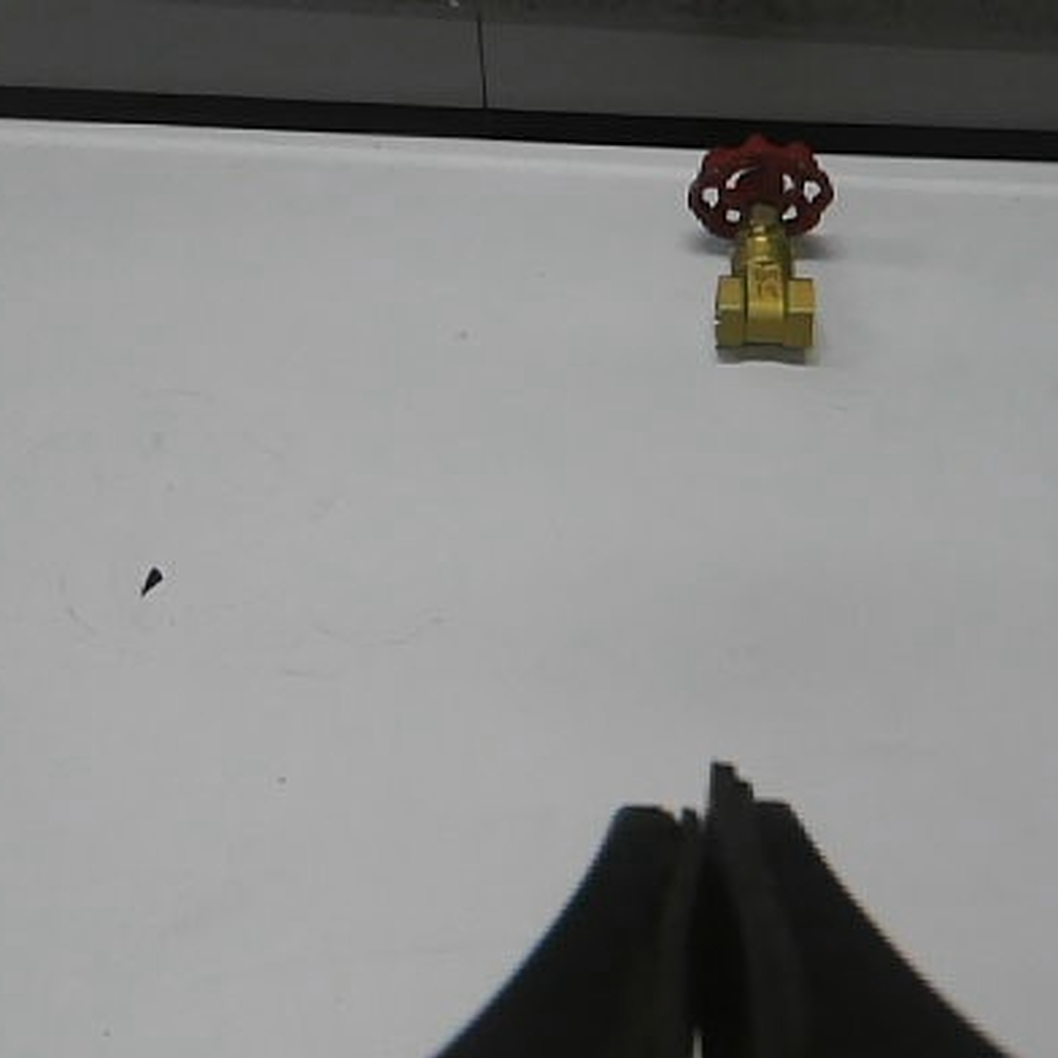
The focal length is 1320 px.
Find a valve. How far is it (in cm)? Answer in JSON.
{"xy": [759, 195], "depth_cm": 48.5}
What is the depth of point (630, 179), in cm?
53.2
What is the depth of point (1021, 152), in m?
0.56
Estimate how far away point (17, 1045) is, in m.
0.31
